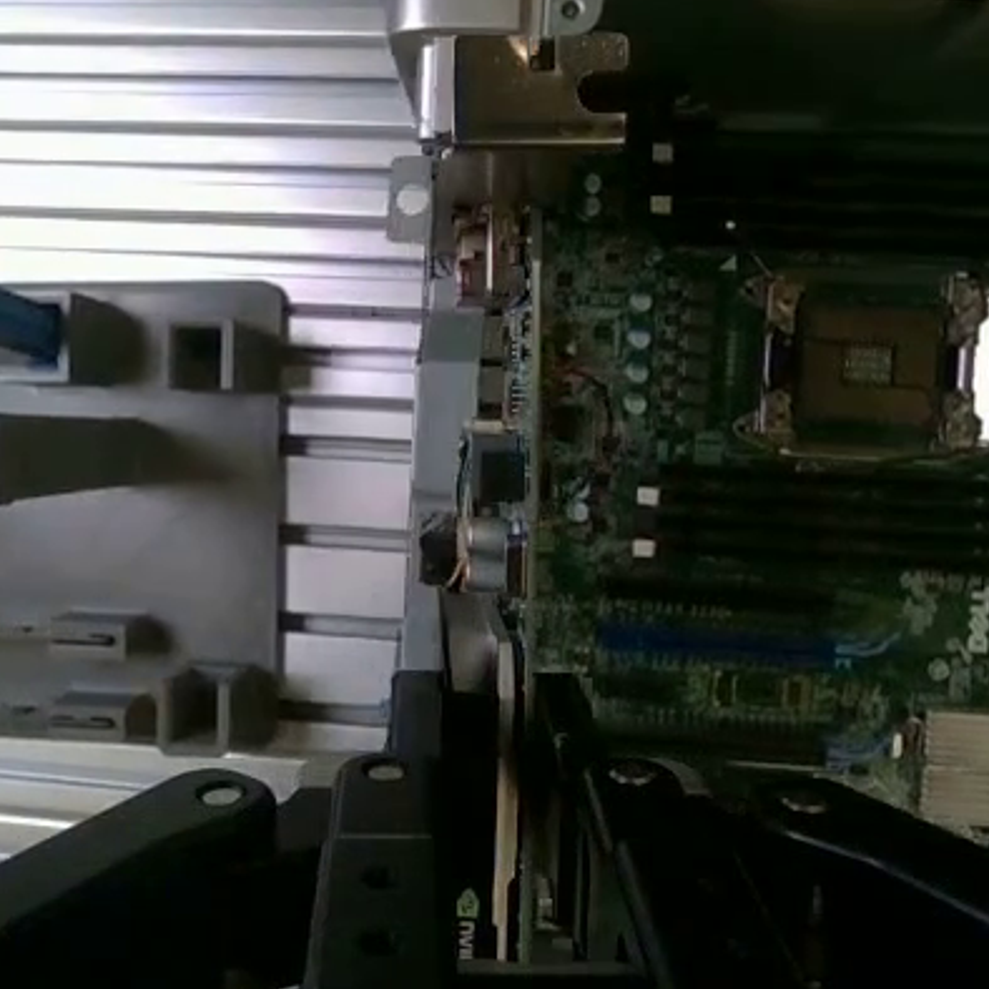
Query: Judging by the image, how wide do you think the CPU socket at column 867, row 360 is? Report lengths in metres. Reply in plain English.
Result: To grasp the CPU socket at column 867, row 360, the gripper must open about 0.079 m.
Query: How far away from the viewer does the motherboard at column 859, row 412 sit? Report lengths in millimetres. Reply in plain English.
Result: Seen from the camera, the motherboard at column 859, row 412 lies at a depth of 392 mm.
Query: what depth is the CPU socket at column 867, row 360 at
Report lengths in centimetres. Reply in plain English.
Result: In camera coordinates, the CPU socket at column 867, row 360 has a depth of 39.1 cm.
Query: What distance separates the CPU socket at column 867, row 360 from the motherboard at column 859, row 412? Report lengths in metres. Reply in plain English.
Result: Measured point to point, the CPU socket at column 867, row 360 and the motherboard at column 859, row 412 are 0.021 m apart.
